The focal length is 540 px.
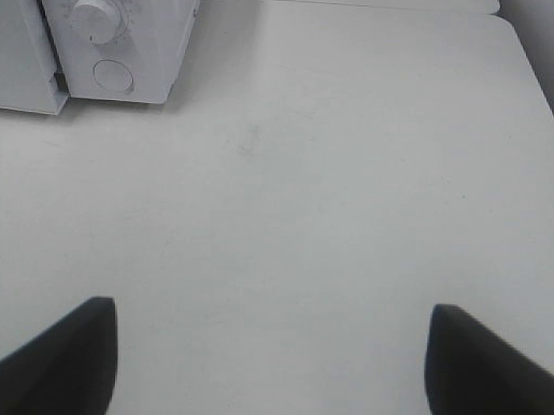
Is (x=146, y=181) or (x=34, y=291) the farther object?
(x=146, y=181)

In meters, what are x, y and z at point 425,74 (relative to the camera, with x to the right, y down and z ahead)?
(0.161, -0.145, 0.584)

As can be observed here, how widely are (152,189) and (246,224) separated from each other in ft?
0.296

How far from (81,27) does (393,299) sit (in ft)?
1.080

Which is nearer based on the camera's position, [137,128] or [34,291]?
[34,291]

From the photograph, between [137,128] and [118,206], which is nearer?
[118,206]

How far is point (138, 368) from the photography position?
359mm

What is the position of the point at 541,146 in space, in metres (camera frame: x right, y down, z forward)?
(0.253, -0.058, 0.516)

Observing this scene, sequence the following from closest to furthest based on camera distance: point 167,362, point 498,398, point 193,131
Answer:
point 498,398 < point 167,362 < point 193,131

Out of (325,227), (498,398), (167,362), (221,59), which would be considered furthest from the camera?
(221,59)

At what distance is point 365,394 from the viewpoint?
0.351 m

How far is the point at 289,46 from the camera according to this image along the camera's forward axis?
611 millimetres

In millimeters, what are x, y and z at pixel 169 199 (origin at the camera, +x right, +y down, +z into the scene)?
(-91, -7, 456)

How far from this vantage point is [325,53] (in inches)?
23.78

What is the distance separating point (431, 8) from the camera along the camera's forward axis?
0.676 meters

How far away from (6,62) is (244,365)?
1.150 feet

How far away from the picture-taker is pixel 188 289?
39.9 centimetres

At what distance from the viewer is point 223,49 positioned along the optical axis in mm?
601

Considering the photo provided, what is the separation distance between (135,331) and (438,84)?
0.400m

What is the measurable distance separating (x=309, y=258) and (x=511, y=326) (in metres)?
0.322

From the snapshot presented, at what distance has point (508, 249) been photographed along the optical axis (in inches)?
17.07

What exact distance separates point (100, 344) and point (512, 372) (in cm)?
8.0

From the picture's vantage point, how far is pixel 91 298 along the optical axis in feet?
1.273
